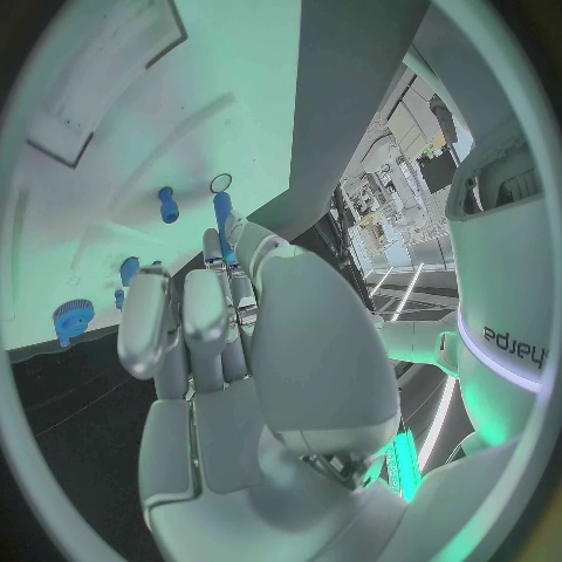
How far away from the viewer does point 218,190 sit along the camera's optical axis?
14.1cm

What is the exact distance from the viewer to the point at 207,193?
13.6cm

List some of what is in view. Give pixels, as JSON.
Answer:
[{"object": "small blue peg", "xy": [224, 221]}, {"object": "board", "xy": [105, 141]}, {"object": "small hole ring", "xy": [220, 183]}]

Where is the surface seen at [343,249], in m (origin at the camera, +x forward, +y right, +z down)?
(0.657, 0.303, -0.107)

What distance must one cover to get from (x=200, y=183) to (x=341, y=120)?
0.176 metres

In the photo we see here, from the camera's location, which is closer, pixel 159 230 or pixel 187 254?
pixel 159 230

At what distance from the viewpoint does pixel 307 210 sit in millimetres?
415

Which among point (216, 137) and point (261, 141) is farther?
point (261, 141)

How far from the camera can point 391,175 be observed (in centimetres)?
209.3

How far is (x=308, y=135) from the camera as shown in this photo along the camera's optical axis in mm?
149

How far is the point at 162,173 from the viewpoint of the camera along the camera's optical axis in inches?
3.34

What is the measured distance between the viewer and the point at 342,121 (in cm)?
15.1

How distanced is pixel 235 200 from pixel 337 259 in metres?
0.600

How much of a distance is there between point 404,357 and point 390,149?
2638 mm

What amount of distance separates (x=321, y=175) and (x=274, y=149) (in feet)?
0.517

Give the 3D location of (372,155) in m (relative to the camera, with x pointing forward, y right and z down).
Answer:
(1.818, 1.470, -1.509)

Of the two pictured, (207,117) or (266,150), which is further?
(266,150)

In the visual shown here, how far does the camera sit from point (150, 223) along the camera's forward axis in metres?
0.112
